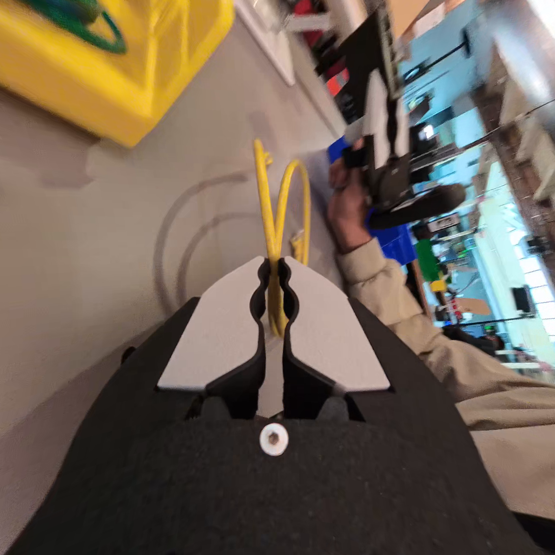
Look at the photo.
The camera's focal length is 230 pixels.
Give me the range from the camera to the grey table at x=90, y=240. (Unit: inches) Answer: 4.9 inches
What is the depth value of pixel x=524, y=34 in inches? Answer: 138.4 inches
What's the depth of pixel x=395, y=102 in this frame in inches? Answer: 11.3 inches
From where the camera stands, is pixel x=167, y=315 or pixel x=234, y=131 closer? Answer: Pixel x=167, y=315
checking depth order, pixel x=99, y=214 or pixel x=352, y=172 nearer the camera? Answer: Pixel x=99, y=214
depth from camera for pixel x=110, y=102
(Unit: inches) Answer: 4.1 inches
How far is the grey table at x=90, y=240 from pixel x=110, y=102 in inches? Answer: 2.6 inches
